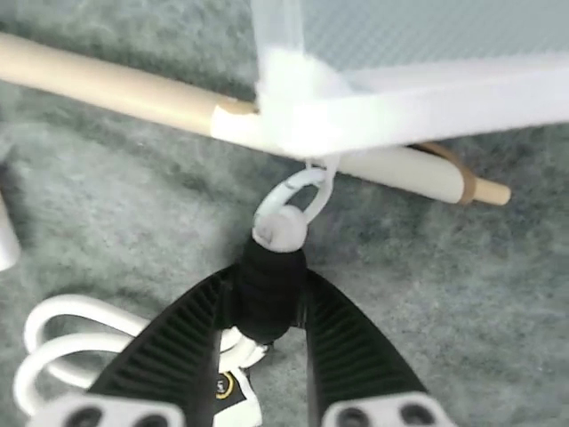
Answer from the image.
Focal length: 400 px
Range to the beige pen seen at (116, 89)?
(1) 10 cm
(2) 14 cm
(1) 10 cm

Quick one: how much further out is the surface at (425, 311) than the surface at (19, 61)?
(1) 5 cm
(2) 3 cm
(2) 3 cm

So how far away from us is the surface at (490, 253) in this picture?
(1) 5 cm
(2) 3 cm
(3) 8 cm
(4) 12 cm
(4) 12 cm

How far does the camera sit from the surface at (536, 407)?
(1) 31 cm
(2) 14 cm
(2) 14 cm

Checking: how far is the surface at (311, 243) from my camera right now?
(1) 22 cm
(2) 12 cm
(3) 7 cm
(2) 12 cm

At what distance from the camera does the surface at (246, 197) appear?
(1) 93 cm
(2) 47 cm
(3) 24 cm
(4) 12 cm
(4) 12 cm

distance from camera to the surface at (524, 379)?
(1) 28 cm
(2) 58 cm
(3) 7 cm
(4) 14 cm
(4) 14 cm

